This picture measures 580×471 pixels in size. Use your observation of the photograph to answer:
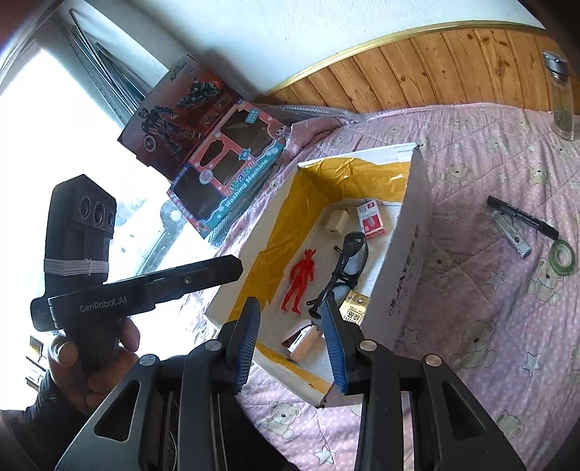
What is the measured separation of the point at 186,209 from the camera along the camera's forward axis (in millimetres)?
749

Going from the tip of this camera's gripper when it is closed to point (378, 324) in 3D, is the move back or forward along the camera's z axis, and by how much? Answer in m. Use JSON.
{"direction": "forward", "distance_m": 0.044}

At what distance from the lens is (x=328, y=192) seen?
41.5 centimetres

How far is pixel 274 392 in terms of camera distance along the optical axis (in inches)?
11.08

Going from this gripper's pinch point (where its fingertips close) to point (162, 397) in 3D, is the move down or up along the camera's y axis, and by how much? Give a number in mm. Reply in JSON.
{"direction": "down", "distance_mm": 16}

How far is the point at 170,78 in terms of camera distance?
1.895 ft

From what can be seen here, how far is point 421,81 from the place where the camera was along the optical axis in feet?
1.289

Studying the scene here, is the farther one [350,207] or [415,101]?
[415,101]

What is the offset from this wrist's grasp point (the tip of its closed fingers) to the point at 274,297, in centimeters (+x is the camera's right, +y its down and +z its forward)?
(-2.7, 5.4, 25.2)

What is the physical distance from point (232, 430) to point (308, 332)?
0.225 meters

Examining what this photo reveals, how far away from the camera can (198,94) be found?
2.164ft

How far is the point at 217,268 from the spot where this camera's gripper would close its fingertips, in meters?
0.053

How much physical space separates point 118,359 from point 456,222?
1.381 ft

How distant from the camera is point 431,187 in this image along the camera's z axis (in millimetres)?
320

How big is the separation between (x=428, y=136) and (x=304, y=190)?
31.8 centimetres

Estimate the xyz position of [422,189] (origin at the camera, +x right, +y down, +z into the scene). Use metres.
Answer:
(0.162, -0.069, 0.233)

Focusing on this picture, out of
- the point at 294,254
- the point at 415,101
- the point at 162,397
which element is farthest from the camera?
the point at 415,101

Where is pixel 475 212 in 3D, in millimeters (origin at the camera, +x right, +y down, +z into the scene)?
(274, -50, 243)

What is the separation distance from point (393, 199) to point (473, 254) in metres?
0.165

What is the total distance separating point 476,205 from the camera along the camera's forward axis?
0.805 ft

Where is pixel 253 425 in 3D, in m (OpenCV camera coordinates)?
(-0.056, 0.278, 0.260)

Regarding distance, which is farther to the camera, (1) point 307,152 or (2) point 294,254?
(1) point 307,152

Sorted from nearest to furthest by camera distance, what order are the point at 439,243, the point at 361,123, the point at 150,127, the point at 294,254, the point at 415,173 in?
the point at 415,173
the point at 439,243
the point at 294,254
the point at 361,123
the point at 150,127

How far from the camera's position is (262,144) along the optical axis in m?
0.703

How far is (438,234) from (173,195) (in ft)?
2.784

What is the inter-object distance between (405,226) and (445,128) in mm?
391

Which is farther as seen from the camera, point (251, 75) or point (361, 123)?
point (251, 75)
